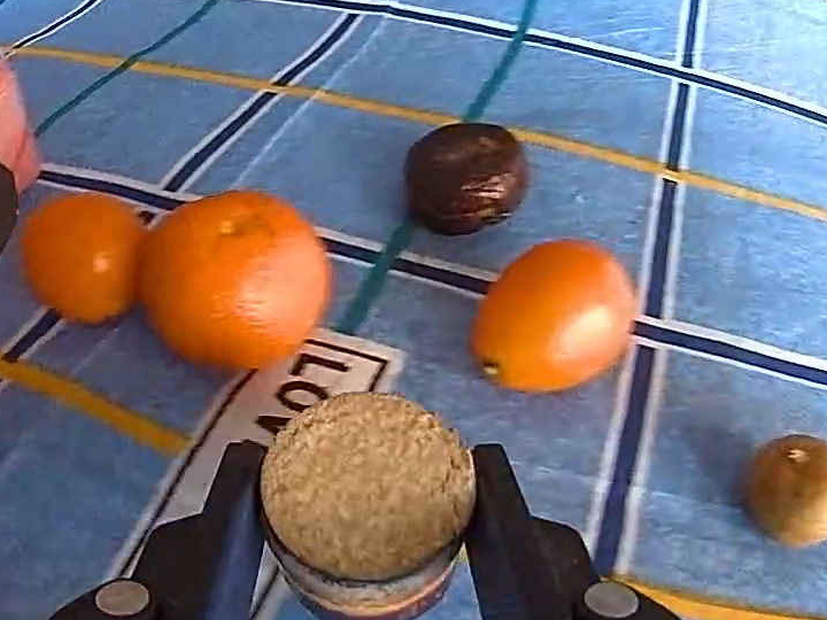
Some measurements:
For the small brown fruit located at (800, 483) and the dark round fruit located at (468, 172), which is farther from the camera? Return JSON. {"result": "dark round fruit"}
To pick up the dark round fruit located at (468, 172), how wide is it across (mm)? Return JSON. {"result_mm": 36}
Judging from the image, how far is the small brown fruit located at (800, 483) from the dark round fruit located at (468, 172) (mm)? Return JSON. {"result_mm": 123}
the depth at the small orange fruit located at (557, 312) (mm)? Return JSON. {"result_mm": 153}
I'm curious how wide the small orange fruit located at (557, 312) is. I need it in mm. Return JSON. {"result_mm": 40}
